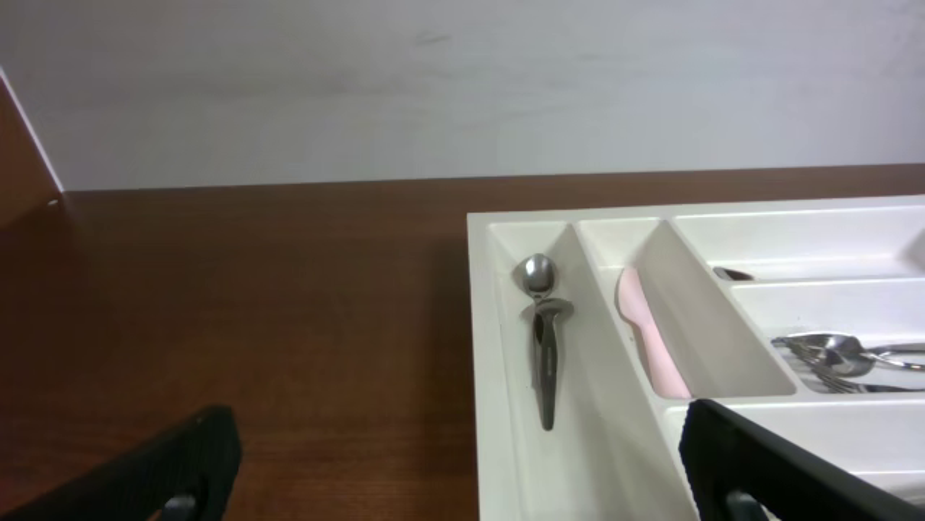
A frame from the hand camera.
Input: Along the viewing direction, how far away is the spoon located at <836, 349> in millimetres? Tell me briefly.
Output: 315 millimeters from the camera.
